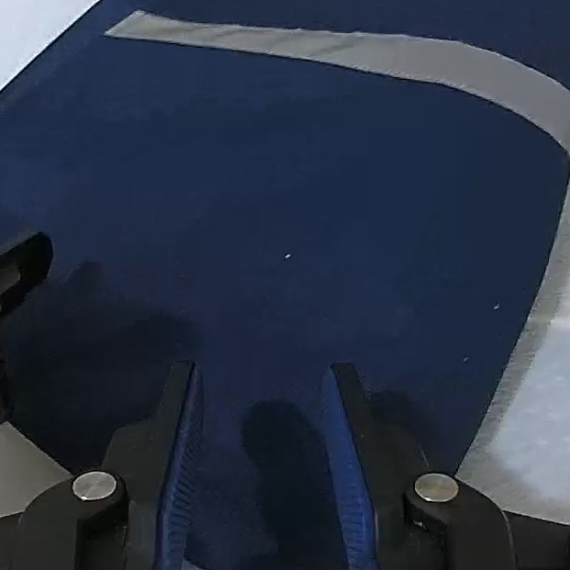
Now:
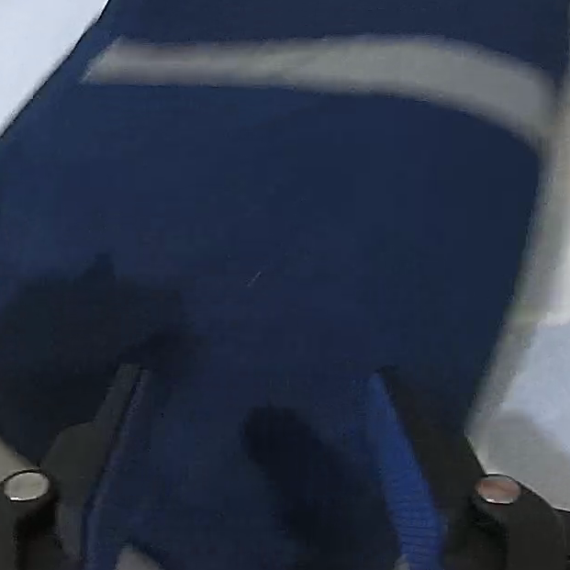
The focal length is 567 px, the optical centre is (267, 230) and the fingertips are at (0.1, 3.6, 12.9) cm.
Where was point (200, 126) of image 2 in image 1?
[233, 101]
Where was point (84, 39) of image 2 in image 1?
[102, 5]
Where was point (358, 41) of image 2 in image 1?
[391, 39]
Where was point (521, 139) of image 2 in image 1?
[558, 143]
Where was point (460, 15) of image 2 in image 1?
[493, 24]
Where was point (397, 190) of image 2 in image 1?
[432, 183]
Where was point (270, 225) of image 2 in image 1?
[303, 205]
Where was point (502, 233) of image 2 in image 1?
[529, 234]
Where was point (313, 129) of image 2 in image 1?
[351, 116]
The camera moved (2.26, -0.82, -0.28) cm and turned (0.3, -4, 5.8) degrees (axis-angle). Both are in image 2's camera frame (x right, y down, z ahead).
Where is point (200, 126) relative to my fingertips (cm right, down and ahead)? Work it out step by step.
Match in image 1: (233, 101)
Lens distortion: small
With the camera's turn undone = (233, 101) rotated by (-0.3, 4, -5.8) degrees = (260, 107)
Disparity in x = 260 - 200 = 60 px
Pixels from centre = 260 - 267 = -7 px
Depth = (focal length * move right - pixels from centre * move ahead) / disparity = (567 * 2.26 - (-7) * (-0.28)) / 60 = (1281.42 - 1.96) / 60 = 1279.46 / 60 = 21.3 cm
Right of the camera = (x - centre x) * depth / focal length = (200 - 267) * 21.3 / 567 = -2.5 cm
Down from the camera = (y - centre y) * depth / focal length = (126 - 230) * 21.3 / 567 = -3.9 cm
From the fingertips = (right, down, depth) - fingertips = (-2.5, -3.9, 21.3) - (0.1, 3.6, 12.9) = (-2.6, -7.5, 8.4) cm
Is that point where the fingertips would close? no
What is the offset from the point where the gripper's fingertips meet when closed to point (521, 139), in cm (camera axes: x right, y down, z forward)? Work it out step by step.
Match in image 1: (558, 143)
Lens distortion: too large to triangulate
Estimated depth ~ 17.1 cm
Right of the camera ~ 8.4 cm
Down from the camera ~ -3.0 cm
From the fingertips = (right, down, depth) - fingertips = (8.4, -3.0, 17.1) - (0.1, 3.6, 12.9) = (8.3, -6.6, 4.2) cm
Is that point where the fingertips would close? no
